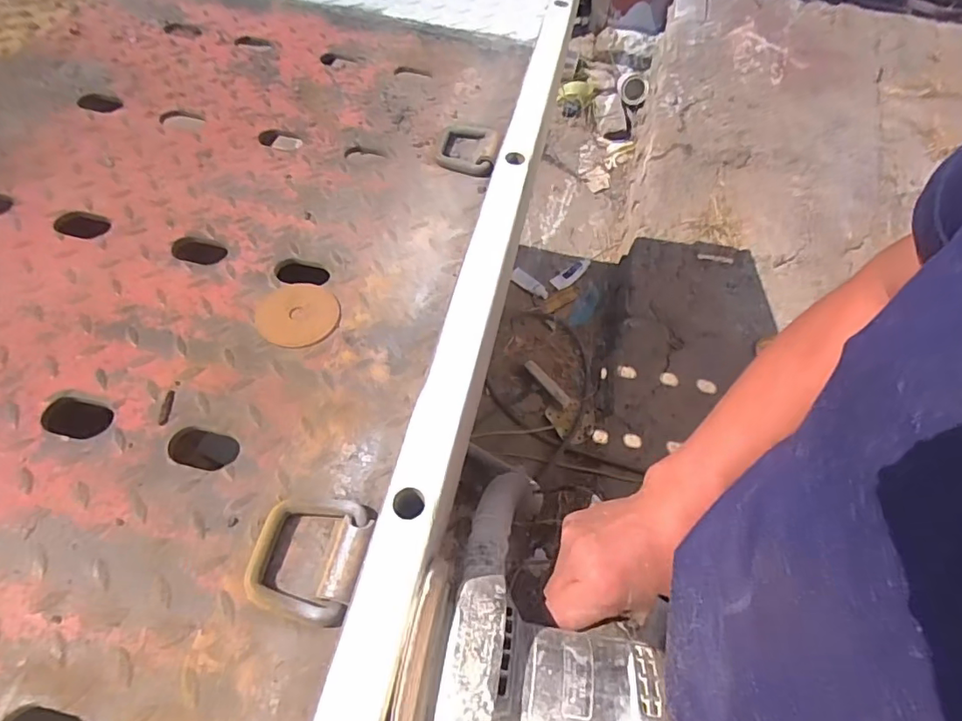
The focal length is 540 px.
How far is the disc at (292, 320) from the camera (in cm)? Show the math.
Edges: (254, 316), (340, 316)
True size ≈ 8.3 cm
Size in the image = 340 - 254 = 86 px
Distance = focal length · true size / size in the image = 540 · 8.3 / 86 = 52.1 cm
